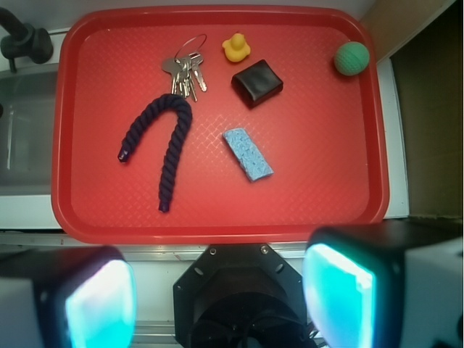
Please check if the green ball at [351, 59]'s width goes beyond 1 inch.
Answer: Yes
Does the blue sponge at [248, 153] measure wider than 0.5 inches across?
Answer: Yes
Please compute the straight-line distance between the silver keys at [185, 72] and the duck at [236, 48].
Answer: 2.8 inches
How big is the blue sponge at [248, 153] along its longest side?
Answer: 2.6 inches
